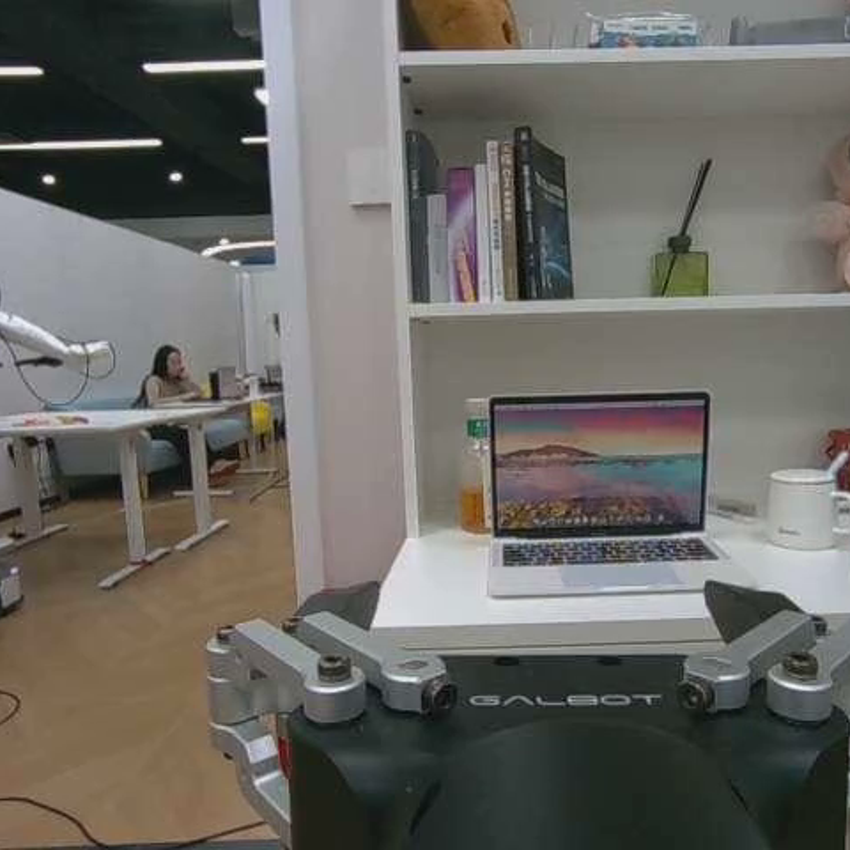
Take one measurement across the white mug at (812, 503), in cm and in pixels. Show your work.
Real size ≈ 10.5 cm
Endpoints: (812, 470), (812, 549)
Apparent size = 549 − 470 = 79 px
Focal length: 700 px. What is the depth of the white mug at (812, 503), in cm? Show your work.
Distance from the camera = focal length × real size ÷ apparent size = 700 × 10.5 ÷ 79 = 93.0 cm
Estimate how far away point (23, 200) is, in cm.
407.1
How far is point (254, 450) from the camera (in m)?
6.68
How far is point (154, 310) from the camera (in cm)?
649.3
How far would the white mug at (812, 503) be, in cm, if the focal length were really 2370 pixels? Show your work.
Distance from the camera = focal length × real size ÷ apparent size = 2370 × 10.5 ÷ 79 = 315.0 cm
